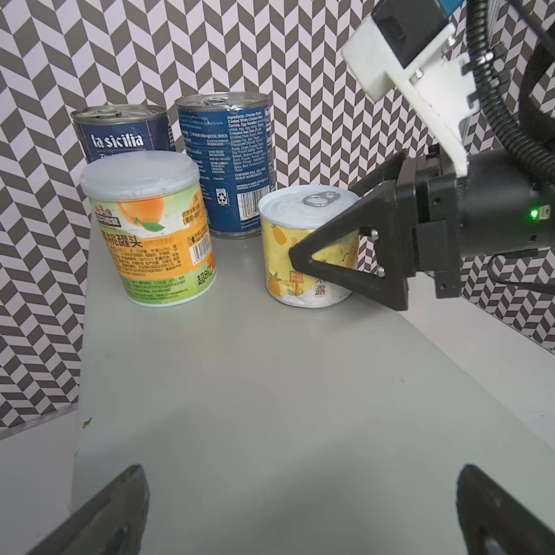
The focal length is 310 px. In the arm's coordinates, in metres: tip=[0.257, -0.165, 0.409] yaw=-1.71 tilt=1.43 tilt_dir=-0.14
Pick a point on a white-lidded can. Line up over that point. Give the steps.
White-lidded can: at (297, 209)
Going straight down, the gripper lands at: (298, 551)
Offset right in the image ≈ 0.005 m
Offset up in the image ≈ 0.167 m
Image right, in the arm's axes = (cos(yaw), sin(yaw)) = (cos(-1.71), sin(-1.71)) = (-0.139, -0.990)
Image up, in the arm's axes = (-sin(yaw), cos(yaw)) = (0.990, -0.139)
Move = offset right × image right + offset up × image up = 0.005 × (-0.139, -0.990) + 0.167 × (0.990, -0.139) = (0.165, -0.028) m
Target = tip + move = (0.257, -0.165) + (0.165, -0.028) = (0.422, -0.193) m
Length of the move = √(0.165² + (-0.028)²) = 0.167 m
Lined up already (within 0.02 m)? 0.167 ≥ 0.02, so no
